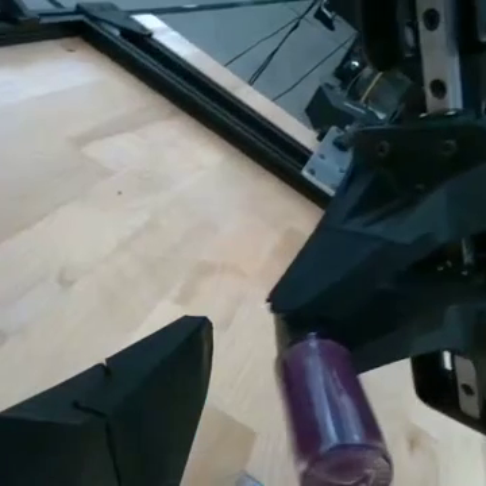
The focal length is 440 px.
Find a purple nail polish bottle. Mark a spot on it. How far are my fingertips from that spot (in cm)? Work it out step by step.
Where the fingertips would meet: pixel (341, 324), depth ≈ 11.0 cm
Purple nail polish bottle: pixel (331, 411), depth ≈ 7.9 cm
Ahead = object depth - fingertip depth = 7.9 - 11.0 = -3.1 cm
Right of the fingertips ≈ -0.5 cm
Down from the fingertips ≈ 1.0 cm
Straight-line distance = sqrt(ahead^2 + right^2 + down^2) = sqrt((-3.1)^2 + (-0.5)^2 + 1.0^2) = 3.3 cm
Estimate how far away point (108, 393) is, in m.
0.06
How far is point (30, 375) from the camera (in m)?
0.21
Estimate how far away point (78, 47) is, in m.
0.44
